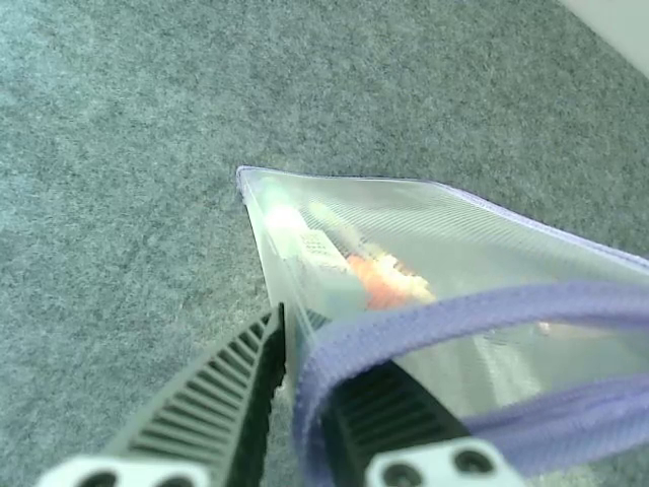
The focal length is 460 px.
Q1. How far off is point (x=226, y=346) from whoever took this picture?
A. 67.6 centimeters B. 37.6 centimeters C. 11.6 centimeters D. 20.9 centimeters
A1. C

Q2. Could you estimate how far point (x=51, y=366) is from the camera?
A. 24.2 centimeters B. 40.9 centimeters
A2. A

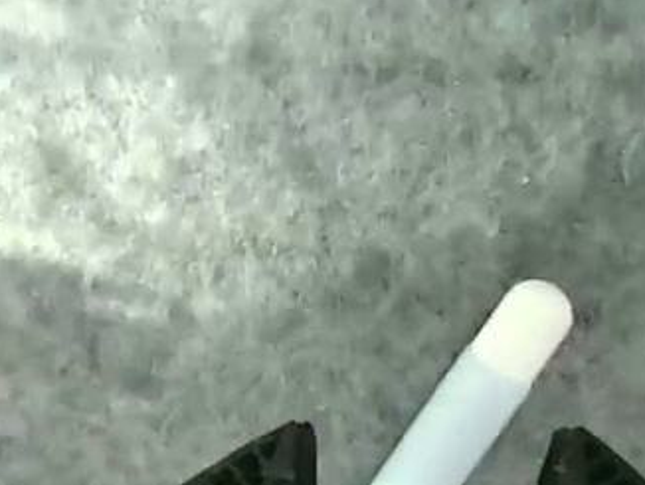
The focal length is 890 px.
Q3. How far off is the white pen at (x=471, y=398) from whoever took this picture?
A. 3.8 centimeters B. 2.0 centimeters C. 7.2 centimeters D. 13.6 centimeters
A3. D

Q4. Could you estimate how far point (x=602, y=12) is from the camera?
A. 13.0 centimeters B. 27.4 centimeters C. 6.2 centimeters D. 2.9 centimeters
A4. A

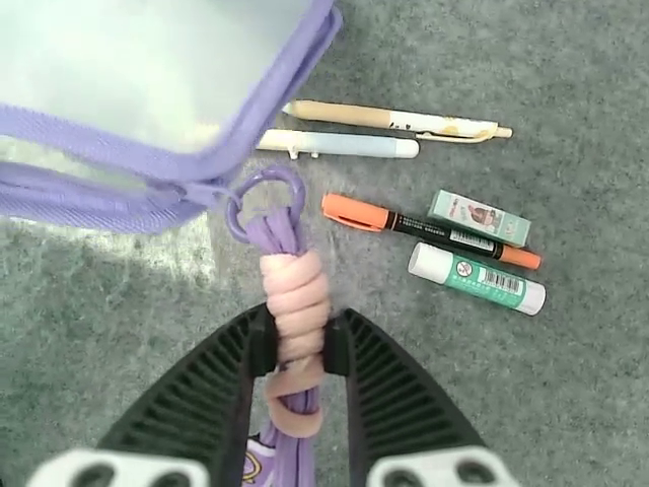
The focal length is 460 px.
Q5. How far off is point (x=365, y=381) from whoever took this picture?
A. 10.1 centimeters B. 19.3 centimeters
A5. A

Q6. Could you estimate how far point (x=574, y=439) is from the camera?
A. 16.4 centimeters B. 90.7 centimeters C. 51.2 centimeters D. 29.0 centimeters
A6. D

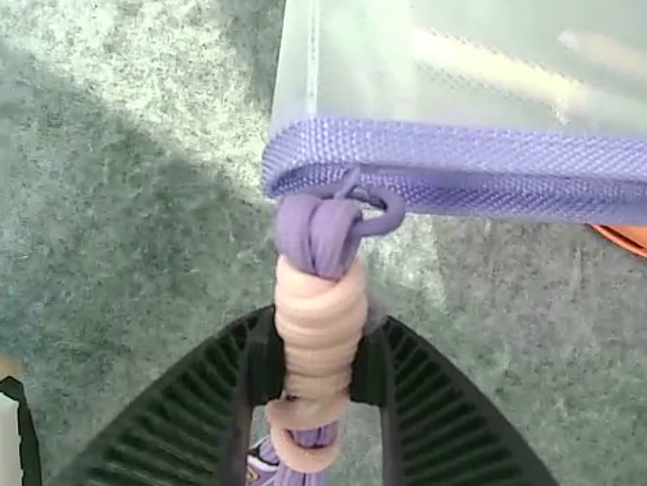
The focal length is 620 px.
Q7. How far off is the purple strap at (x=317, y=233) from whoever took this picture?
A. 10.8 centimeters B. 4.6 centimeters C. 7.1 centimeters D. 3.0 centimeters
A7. A

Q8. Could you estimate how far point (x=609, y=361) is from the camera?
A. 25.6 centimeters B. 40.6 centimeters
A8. A

